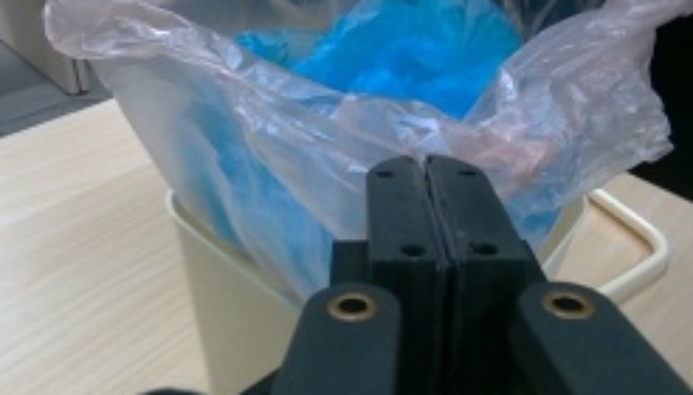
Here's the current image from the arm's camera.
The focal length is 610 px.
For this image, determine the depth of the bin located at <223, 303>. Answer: around 11.5 inches
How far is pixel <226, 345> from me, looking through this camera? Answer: around 12.3 inches
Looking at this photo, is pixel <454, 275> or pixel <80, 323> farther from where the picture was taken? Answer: pixel <80, 323>
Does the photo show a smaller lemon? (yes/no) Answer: no
